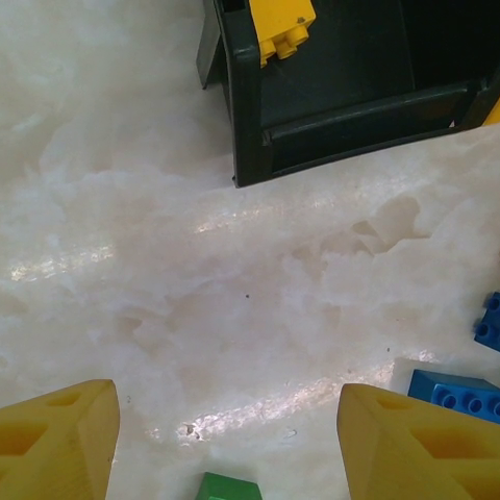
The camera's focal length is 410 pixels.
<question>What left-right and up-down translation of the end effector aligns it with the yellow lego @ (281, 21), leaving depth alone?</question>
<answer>right 2.2 cm, then up 8.4 cm</answer>
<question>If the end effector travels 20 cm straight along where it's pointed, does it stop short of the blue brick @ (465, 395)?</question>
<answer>no</answer>
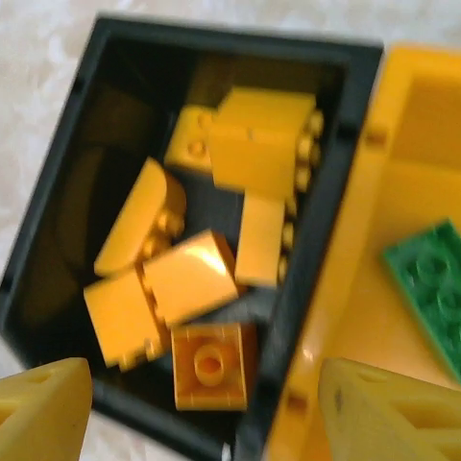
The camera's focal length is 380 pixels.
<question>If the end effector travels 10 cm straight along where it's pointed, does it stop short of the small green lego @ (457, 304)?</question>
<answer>no</answer>
